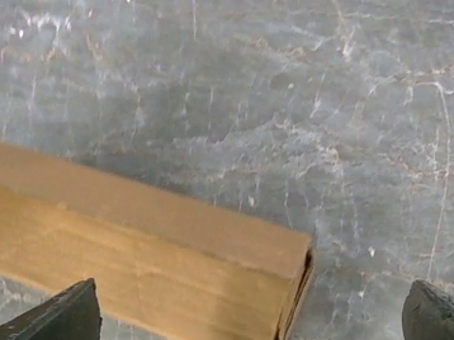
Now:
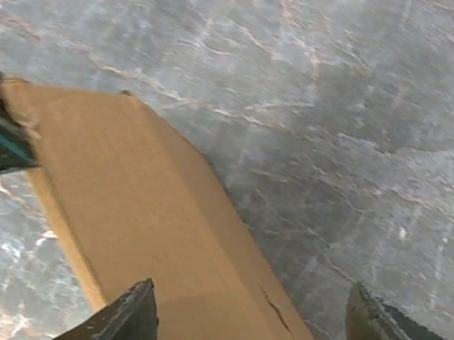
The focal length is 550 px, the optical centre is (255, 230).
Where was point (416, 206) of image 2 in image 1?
[255, 175]
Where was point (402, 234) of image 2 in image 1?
[251, 202]
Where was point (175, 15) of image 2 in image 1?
[2, 88]
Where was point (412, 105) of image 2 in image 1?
[225, 97]
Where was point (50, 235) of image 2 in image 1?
out of view
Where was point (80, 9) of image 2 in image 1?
out of view
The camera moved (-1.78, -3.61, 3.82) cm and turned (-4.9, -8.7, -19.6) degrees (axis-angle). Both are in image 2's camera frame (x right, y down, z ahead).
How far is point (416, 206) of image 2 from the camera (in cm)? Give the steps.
In image 1: (255, 175)
Lens distortion: small
Corrected for the turn = (255, 175) rotated by (4.9, 8.7, 19.6) degrees = (365, 144)
Parallax in y = 144 - 206 = -62 px
Pixels from centre = 144 - 230 = -86 px
Depth = (focal length * move down - pixels from centre * move ahead) / parallax = (550 * (-3.61) - (-86) * 3.82) / (-62) = (-1985.5 - (-328.52)) / (-62) = -1656.98 / (-62) = 26.7 cm
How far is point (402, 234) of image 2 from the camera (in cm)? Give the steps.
In image 1: (251, 202)
Lens distortion: small
Corrected for the turn = (251, 202) rotated by (4.9, 8.7, 19.6) degrees = (352, 169)
Parallax in y = 169 - 234 = -65 px
Pixels from centre = 169 - 230 = -61 px
Depth = (focal length * move down - pixels from centre * move ahead) / parallax = (550 * (-3.61) - (-61) * 3.82) / (-65) = (-1985.5 - (-233.02)) / (-65) = -1752.48 / (-65) = 27.0 cm
